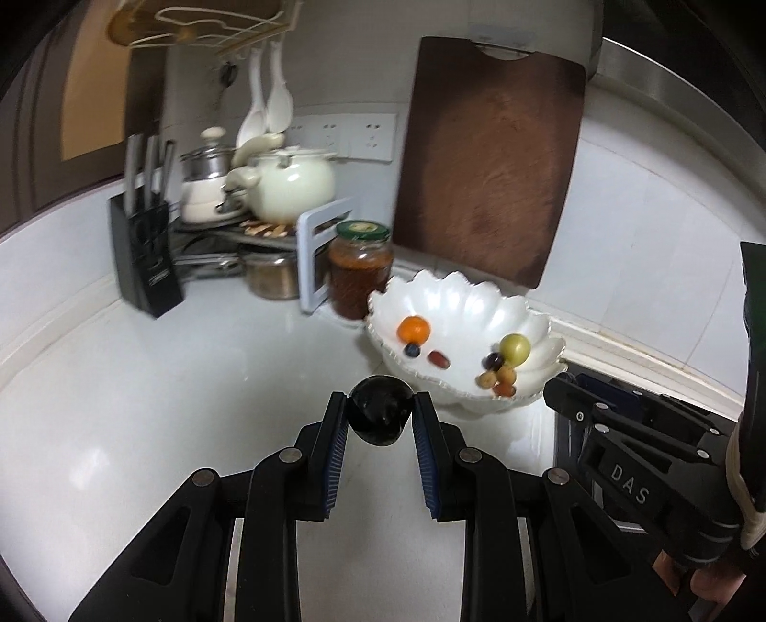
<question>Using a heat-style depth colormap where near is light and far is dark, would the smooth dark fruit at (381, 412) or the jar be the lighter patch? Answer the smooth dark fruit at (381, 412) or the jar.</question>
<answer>the smooth dark fruit</answer>
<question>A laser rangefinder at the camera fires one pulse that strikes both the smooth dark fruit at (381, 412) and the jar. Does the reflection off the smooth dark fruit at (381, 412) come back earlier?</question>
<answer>yes</answer>
